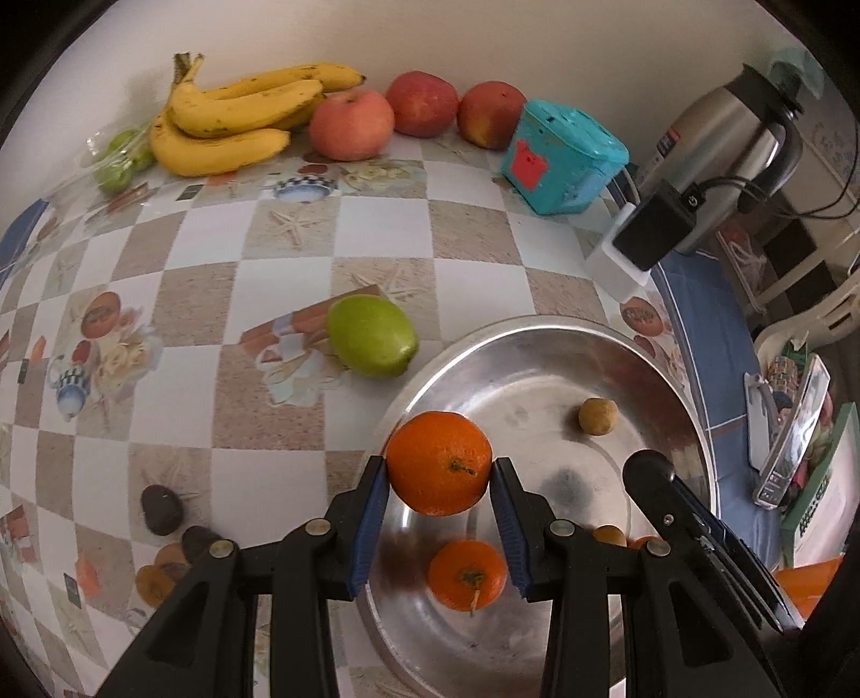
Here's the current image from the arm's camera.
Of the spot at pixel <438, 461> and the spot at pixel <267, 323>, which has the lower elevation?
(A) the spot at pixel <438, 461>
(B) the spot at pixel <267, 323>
(B)

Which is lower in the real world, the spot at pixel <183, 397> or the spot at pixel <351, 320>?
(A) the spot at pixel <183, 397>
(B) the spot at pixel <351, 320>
(A)

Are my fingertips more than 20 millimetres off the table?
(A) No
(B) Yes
(B)

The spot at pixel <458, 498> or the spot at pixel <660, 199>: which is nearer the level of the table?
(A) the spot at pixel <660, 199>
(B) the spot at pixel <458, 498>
(B)

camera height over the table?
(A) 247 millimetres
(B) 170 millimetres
(B)

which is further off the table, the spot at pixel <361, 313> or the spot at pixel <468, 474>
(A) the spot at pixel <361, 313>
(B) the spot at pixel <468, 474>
(B)

